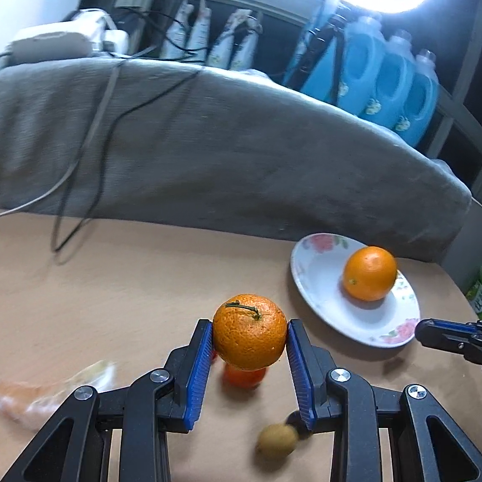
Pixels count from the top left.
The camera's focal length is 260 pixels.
To put the flowered white plate located at (385,322) dead centre, is aiming the camera a bit more to the right the correct fix?
Answer: yes
If air were blown at the flowered white plate located at (385,322) from the outside inward toward the photo's middle, which way would the flowered white plate located at (385,322) be pushed, left or right?
Answer: left
